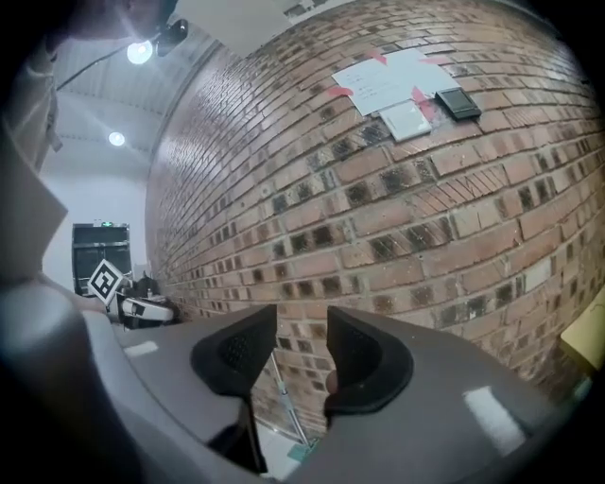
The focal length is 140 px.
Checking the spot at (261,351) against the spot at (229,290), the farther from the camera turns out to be the spot at (229,290).
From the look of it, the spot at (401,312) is 0.249 meters from the camera.
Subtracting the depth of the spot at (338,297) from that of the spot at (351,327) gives -0.245 meters.
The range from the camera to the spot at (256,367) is 0.066 meters.
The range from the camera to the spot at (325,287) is 0.333 meters.
